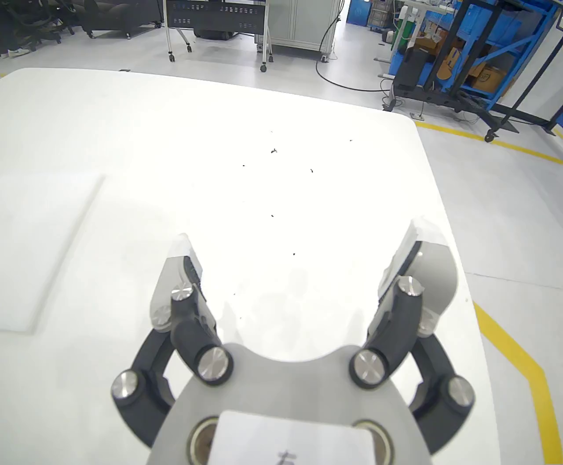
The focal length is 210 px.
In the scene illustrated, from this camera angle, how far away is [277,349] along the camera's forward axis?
18.5 centimetres

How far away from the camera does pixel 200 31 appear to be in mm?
2445

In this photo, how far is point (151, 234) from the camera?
23.3 centimetres

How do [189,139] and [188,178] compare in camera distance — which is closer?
[188,178]

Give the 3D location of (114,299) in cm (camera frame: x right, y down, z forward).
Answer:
(-16.2, 7.3, 19.1)

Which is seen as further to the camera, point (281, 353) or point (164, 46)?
point (164, 46)

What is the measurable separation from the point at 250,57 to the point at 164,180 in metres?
2.572

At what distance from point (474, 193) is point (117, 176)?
172.9 cm

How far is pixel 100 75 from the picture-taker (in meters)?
0.420

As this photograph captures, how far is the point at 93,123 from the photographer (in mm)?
330

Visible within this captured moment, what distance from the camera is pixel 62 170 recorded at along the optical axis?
0.268 m

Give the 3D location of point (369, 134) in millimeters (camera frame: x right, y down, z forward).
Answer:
(158, -160, 382)

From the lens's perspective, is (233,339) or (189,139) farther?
(189,139)

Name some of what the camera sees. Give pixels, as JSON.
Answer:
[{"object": "thin white sheet", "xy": [39, 250]}]

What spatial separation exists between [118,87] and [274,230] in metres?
0.454

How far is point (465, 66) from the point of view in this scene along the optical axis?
150.4 cm

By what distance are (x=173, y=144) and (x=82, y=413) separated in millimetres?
324

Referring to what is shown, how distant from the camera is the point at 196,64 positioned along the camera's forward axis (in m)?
1.997
